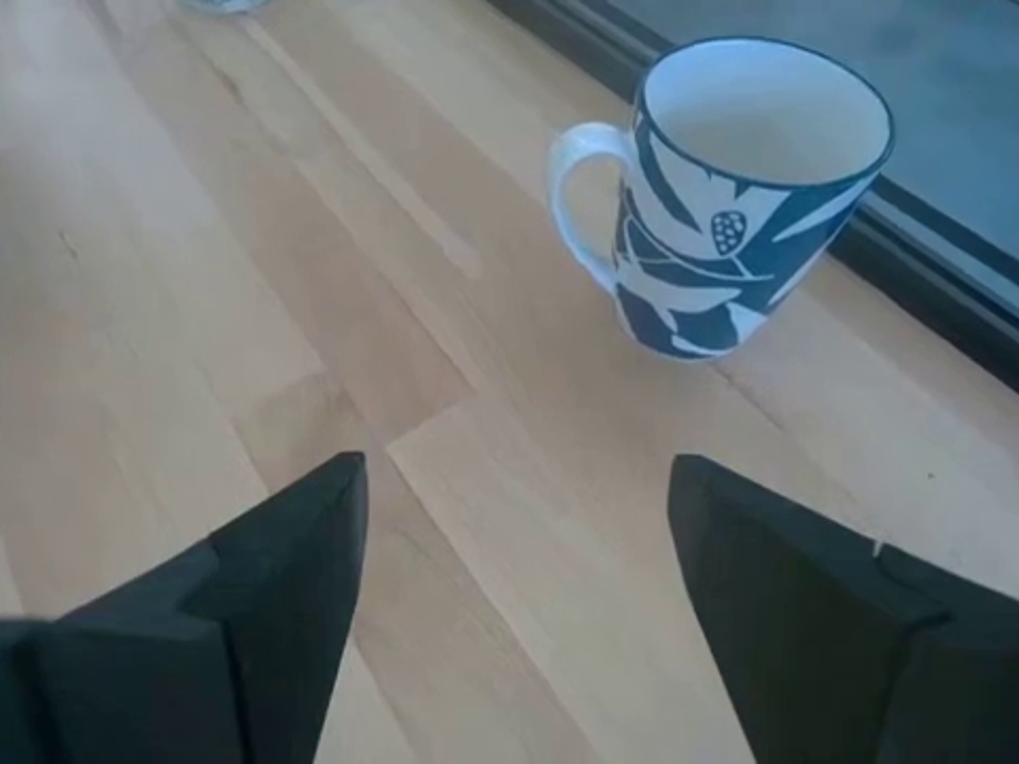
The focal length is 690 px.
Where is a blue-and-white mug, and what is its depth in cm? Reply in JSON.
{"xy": [750, 151], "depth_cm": 28.0}
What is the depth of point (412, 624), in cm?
24.1
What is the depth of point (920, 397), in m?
0.300
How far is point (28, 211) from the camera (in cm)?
36.2
